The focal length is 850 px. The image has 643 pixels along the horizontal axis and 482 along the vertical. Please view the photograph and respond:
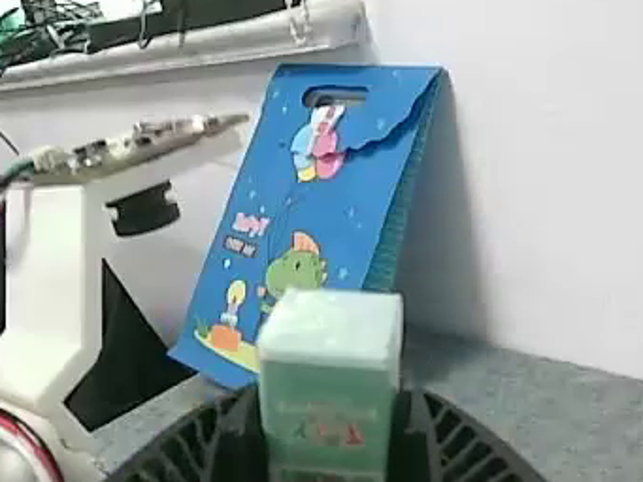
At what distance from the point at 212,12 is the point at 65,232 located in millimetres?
710

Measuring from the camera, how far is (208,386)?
69.1 cm

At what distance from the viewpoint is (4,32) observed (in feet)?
5.127

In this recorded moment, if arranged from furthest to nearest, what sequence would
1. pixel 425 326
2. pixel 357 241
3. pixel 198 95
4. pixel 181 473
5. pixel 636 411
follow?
1. pixel 198 95
2. pixel 425 326
3. pixel 357 241
4. pixel 636 411
5. pixel 181 473

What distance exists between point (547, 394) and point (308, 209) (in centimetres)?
22.1

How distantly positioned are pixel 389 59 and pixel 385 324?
54.8cm

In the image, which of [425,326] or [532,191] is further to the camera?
[425,326]

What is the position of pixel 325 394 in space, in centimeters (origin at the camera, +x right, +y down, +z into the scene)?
(0.1, 2.1, 11.7)

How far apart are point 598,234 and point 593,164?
1.88 inches

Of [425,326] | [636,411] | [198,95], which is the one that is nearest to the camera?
[636,411]

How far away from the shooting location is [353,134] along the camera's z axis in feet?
2.091

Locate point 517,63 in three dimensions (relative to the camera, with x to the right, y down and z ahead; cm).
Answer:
(13.0, -11.9, 55.8)

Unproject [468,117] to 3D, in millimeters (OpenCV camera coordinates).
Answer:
(105, -89, 604)

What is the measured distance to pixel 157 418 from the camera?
26.15 inches

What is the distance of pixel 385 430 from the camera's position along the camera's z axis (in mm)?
118

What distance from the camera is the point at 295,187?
26.23 inches

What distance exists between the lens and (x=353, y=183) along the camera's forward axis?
61.6 cm

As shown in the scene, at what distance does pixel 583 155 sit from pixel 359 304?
450 mm

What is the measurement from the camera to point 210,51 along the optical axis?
839mm

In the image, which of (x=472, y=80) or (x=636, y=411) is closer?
(x=636, y=411)

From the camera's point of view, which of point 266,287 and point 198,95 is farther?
point 198,95

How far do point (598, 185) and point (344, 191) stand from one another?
0.182 m

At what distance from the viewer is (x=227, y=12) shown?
854mm
